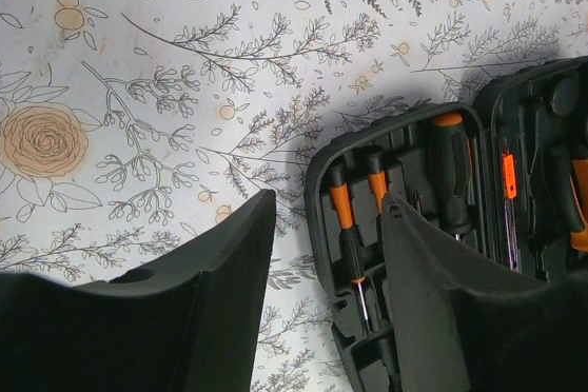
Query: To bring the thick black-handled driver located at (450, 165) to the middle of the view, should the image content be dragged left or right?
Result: left
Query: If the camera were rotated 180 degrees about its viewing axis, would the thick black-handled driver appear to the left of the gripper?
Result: yes
